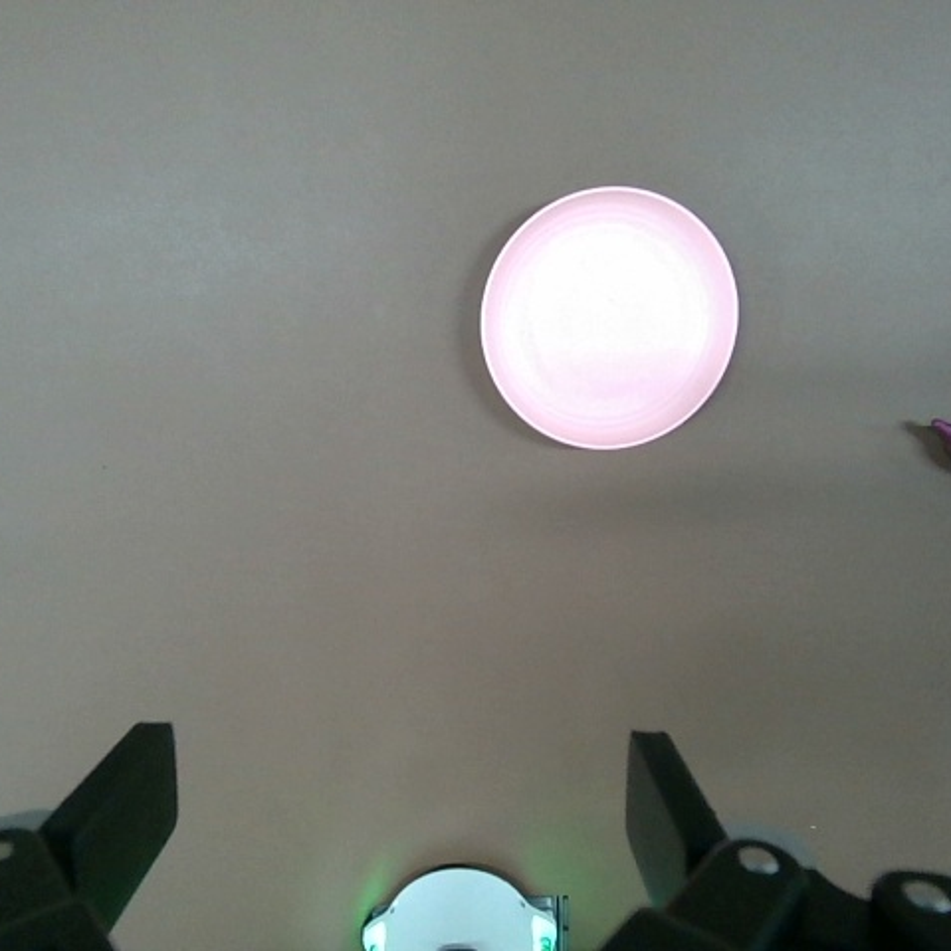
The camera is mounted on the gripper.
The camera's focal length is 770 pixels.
Q: Could a parallel gripper set to 40 cm close around the pink plate at [611, 292]? Reply YES or NO.
A: YES
